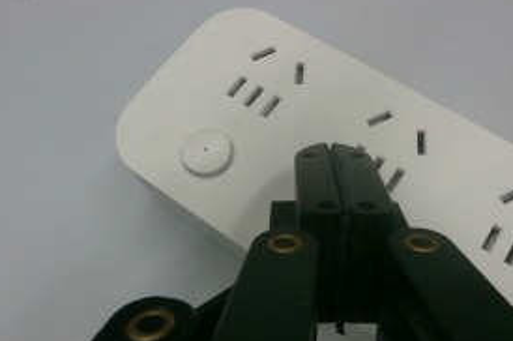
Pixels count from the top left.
Input: The strip should sit in the middle of the final image. Adding canvas is not allowed, only trimming: which side, right or left?
Output: left
Input: Hooking the strip and towing it rightward across the picture would take it which way, toward the centre or away from the centre?
Output: away from the centre
